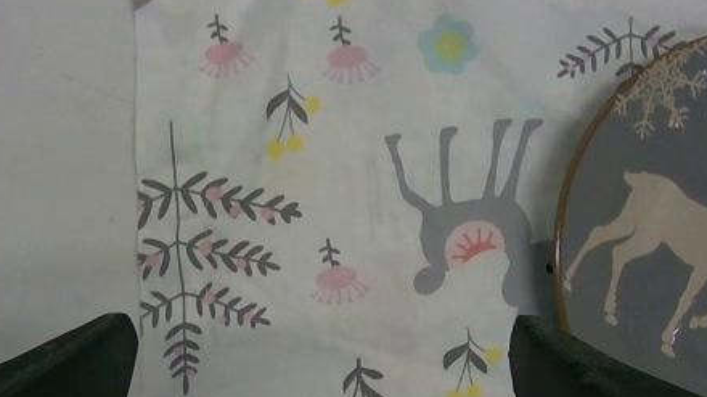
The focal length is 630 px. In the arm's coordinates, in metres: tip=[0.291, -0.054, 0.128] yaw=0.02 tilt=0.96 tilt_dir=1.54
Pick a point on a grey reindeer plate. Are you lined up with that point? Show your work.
Grey reindeer plate: at (704, 217)
Spot straight below the gripper: (308, 316)
Error right in the picture ≈ 0.181 m
Error up in the picture ≈ 0.044 m
Picture right, in the arm's axes = (cos(yaw), sin(yaw)) = (cos(0.02), sin(0.02)) = (1.000, 0.020)
Picture up, in the arm's axes = (-sin(yaw), cos(yaw)) = (-0.020, 1.000)
Move = error right · picture right + error up · picture up = 0.181 · (1.000, 0.020) + 0.044 · (-0.020, 1.000) = (0.180, 0.048) m
Target = tip + move = (0.291, -0.054) + (0.180, 0.048) = (0.471, -0.006) m
Distance to move = √(0.180² + 0.048²) = 0.186 m
Lined up (within 0.02 m)? 0.186 ≥ 0.02, so no
